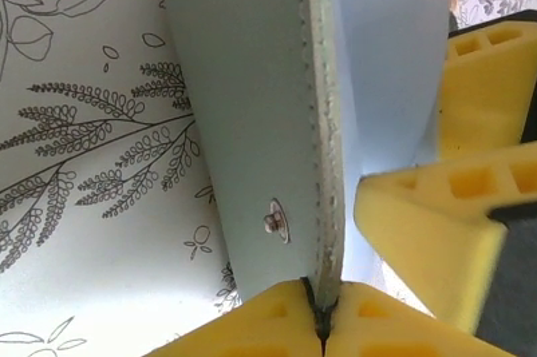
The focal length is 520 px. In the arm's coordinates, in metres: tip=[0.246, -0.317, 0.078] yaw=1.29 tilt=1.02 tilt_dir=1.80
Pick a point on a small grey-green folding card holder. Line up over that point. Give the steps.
Small grey-green folding card holder: pixel (310, 42)
Going straight down, the gripper lands at: (115, 256)
Gap right in the picture ≈ -0.015 m (as if seen from straight overhead; perspective puts the point's pixel right of the landing spot)
Gap up in the picture ≈ 0.046 m
Picture right, in the arm's axes = (cos(yaw), sin(yaw)) = (cos(1.29), sin(1.29)) = (0.277, 0.961)
Picture up, in the arm's axes = (-sin(yaw), cos(yaw)) = (-0.961, 0.277)
Move = gap right · picture right + gap up · picture up = -0.015 · (0.277, 0.961) + 0.046 · (-0.961, 0.277) = (-0.048, -0.002) m
Goal = tip + move = (0.246, -0.317) + (-0.048, -0.002) = (0.198, -0.319) m
Distance to move = √((-0.048)² + (-0.002)²) = 0.048 m
Lined up before the move (within 0.02 m)? 0.048 ≥ 0.02, so no
